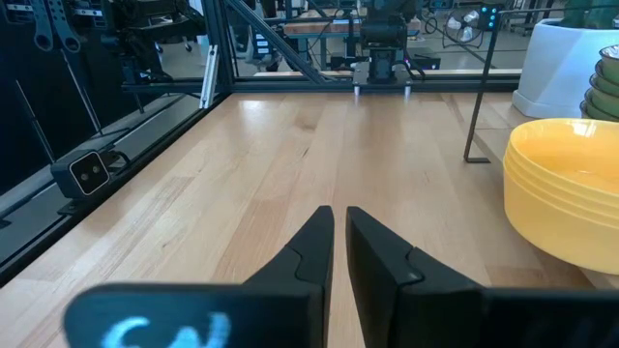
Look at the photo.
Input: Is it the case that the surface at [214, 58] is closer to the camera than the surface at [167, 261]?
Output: No.
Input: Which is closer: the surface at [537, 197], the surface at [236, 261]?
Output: The surface at [537, 197].
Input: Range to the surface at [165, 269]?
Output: 29.1 centimeters.
